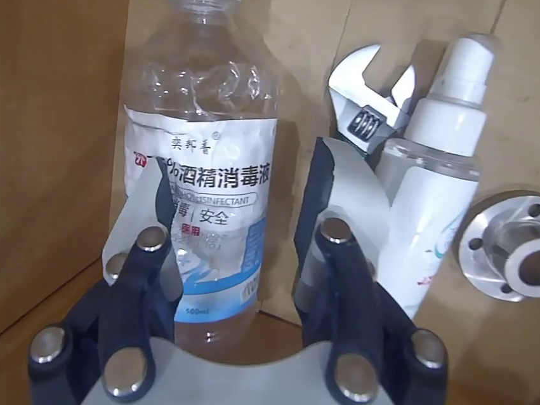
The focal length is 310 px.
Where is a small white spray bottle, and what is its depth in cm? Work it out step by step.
Position in the image: (428, 172)
Opposite edges: (383, 153), (476, 186)
Apparent span = √((476 - 383)² + (186 - 153)²) = 99 px
Real span ≈ 3.7 cm
Distance = focal length × real span / apparent span = 310 × 3.7 / 99 = 11.6 cm
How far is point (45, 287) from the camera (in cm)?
16.0
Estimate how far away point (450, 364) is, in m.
0.168
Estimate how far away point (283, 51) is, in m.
0.146
